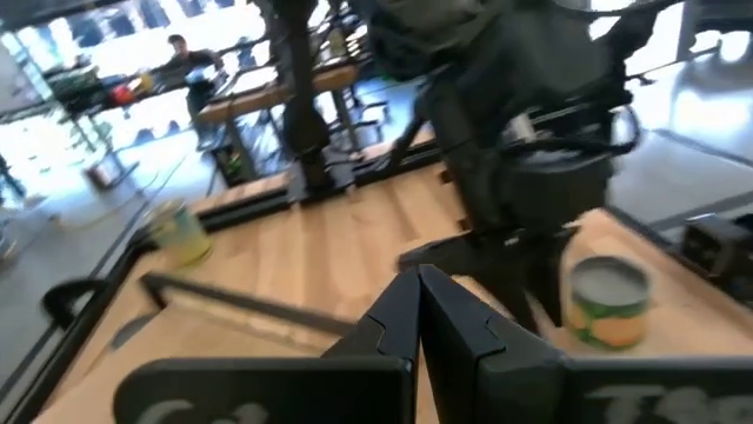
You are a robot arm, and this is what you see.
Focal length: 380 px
What's the physical length of the can seen at x=177, y=230?
A) 22.0 cm
B) 10.6 cm
B

how wide would u say the can seen at x=177, y=230 is
A) 7.0 cm
B) 12.6 cm
C) 3.9 cm
D) 2.2 cm
A

